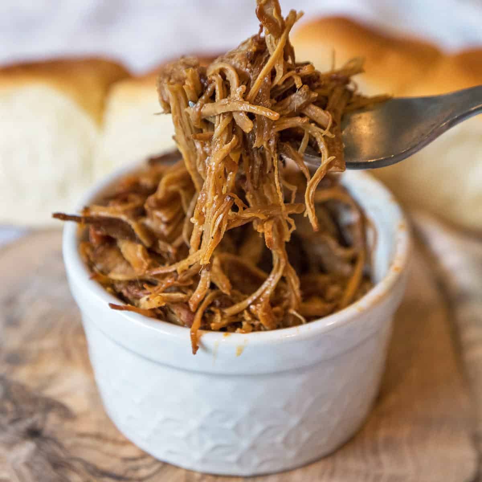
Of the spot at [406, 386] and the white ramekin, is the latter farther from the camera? Nope
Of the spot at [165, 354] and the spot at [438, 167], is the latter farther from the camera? Yep
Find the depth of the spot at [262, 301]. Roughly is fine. 24cm
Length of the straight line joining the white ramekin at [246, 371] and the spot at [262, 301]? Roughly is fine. 2cm
